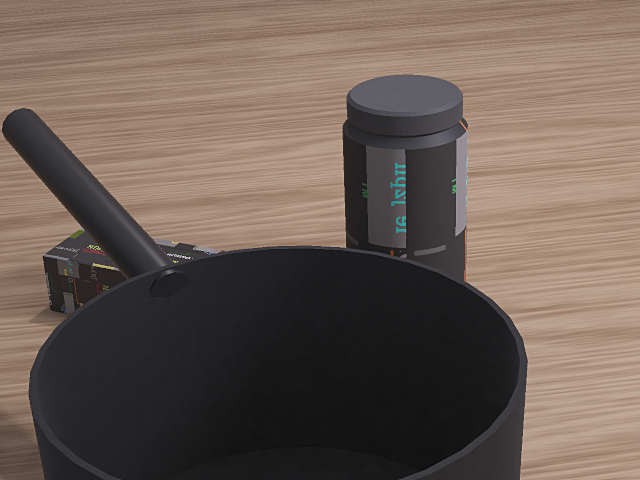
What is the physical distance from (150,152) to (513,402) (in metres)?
0.600

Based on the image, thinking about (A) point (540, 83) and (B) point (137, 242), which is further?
(A) point (540, 83)

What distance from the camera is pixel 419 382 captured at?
622 millimetres

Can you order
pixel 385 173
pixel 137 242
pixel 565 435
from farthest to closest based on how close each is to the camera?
pixel 385 173
pixel 565 435
pixel 137 242

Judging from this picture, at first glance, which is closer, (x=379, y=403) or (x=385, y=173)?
(x=379, y=403)

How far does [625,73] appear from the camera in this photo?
45.94 inches

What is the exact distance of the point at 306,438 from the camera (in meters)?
0.662

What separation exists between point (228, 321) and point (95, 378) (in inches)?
2.92

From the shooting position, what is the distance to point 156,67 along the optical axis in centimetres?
123.2

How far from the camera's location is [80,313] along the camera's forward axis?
1.871 ft

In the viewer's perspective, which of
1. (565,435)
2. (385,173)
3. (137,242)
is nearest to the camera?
(137,242)

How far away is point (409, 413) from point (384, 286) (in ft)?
0.219

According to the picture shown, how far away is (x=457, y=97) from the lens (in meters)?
0.723

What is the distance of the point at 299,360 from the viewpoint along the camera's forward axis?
64.3 centimetres

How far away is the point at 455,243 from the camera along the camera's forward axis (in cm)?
75.0

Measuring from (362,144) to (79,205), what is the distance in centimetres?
16.2

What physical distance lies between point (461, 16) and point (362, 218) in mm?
651

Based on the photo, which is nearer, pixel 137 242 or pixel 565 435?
pixel 137 242

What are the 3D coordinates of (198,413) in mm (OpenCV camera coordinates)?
(-60, 85, 642)

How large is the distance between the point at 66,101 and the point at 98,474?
2.422 ft

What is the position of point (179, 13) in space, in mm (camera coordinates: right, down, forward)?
(-149, -241, 1392)

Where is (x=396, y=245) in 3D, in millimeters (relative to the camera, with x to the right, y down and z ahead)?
(43, 3, 737)

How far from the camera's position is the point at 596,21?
4.298 ft
